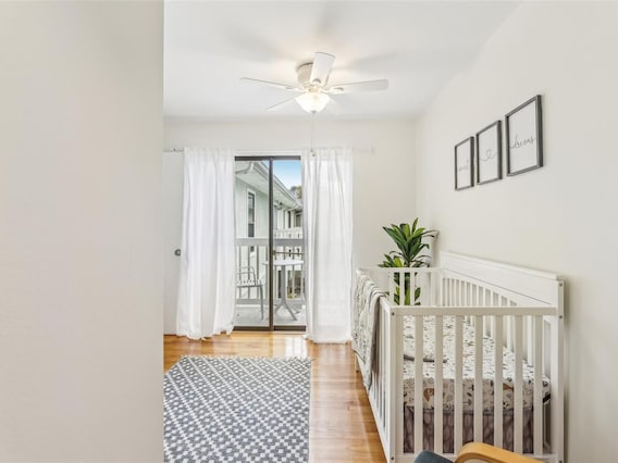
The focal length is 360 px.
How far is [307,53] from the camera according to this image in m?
2.41

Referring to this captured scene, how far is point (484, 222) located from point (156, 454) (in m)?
2.22

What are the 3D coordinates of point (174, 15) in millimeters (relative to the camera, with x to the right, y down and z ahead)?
(-748, -1203, 1989)

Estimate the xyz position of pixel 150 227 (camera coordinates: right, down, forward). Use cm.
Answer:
(-41, -1, 92)

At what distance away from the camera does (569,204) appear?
153 cm

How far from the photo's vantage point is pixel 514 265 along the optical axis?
196 centimetres

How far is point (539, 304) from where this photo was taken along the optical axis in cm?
166

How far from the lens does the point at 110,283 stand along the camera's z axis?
0.73 metres

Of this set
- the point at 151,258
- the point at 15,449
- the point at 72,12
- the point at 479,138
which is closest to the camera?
the point at 15,449

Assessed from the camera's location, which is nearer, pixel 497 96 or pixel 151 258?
pixel 151 258

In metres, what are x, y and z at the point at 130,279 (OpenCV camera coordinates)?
(-0.41, 0.11, 0.81)

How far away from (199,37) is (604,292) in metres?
2.47

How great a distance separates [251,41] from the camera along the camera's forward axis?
226cm

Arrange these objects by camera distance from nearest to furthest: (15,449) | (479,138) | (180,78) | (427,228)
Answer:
(15,449) < (479,138) < (180,78) < (427,228)

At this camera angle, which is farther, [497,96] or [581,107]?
[497,96]

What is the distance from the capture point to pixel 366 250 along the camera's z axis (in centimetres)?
385

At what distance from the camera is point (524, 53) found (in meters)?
1.85

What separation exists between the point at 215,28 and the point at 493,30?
1.66 meters

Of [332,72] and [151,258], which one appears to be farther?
[332,72]

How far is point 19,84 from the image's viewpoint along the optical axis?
1.64ft

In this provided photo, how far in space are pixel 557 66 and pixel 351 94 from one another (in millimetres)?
1745

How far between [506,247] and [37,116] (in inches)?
86.9

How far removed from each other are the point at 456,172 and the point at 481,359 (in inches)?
65.9
